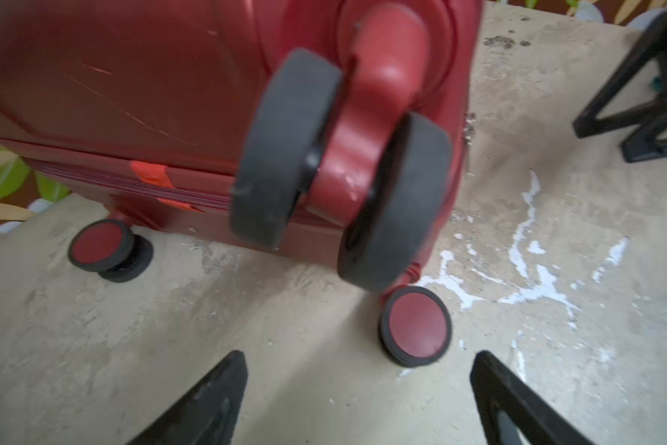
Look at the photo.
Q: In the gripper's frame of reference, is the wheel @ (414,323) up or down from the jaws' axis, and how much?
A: 6.6cm down.
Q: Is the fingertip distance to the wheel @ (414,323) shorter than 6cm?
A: No.
